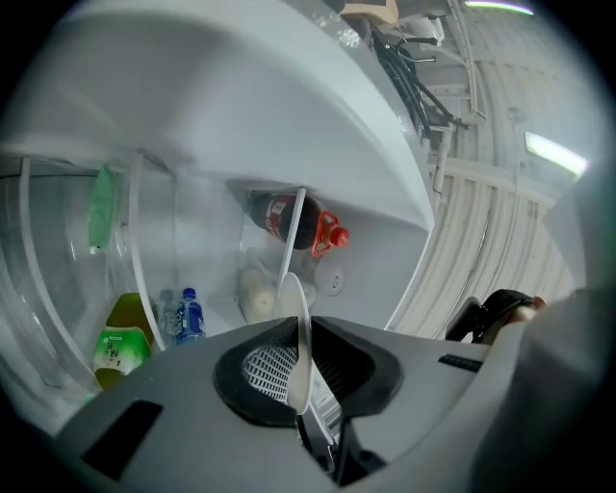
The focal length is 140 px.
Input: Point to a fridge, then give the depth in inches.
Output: column 376, row 259, 13 in
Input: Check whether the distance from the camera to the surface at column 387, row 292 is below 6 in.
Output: no
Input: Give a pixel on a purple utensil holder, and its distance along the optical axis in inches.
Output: I can't find the purple utensil holder in this picture.
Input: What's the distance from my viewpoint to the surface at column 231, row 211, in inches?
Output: The surface at column 231, row 211 has a depth from the camera of 16 in.
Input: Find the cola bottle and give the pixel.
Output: column 273, row 214
